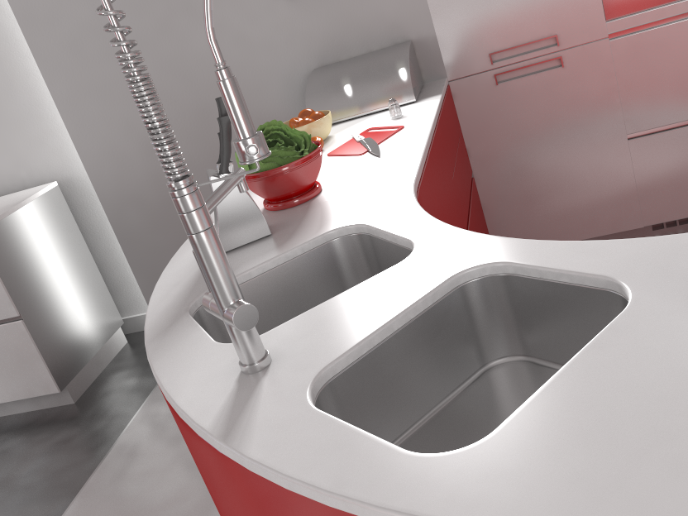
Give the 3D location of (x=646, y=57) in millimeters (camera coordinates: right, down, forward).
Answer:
(1102, -731, 2636)

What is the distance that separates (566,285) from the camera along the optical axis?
110 cm

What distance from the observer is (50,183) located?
136 inches

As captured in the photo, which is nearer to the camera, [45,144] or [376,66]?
[376,66]

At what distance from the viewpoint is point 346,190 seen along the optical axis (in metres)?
1.84

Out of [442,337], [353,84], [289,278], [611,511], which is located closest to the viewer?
[611,511]

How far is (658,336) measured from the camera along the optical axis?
34.3 inches

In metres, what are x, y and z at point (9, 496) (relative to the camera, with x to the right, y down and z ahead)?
(-1.24, 0.88, 2.76)

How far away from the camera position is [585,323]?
111 cm

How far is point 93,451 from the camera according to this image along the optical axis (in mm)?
2874

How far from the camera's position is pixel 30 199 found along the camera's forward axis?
3299 mm

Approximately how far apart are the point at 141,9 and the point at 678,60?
2.06 m

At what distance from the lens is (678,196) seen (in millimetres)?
2828

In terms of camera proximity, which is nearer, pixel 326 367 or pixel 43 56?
pixel 326 367

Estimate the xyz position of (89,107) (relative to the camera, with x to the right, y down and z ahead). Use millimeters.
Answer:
(-1089, -643, 3146)

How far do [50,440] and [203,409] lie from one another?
2307 mm

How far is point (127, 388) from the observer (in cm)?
328

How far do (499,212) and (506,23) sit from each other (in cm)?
75

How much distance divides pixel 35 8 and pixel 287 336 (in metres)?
2.45

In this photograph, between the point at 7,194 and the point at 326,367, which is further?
the point at 7,194

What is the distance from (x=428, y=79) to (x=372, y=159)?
3.03 feet

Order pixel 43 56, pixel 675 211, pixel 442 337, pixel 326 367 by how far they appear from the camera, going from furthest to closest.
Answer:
pixel 43 56
pixel 675 211
pixel 442 337
pixel 326 367

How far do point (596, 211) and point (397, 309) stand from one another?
201 centimetres
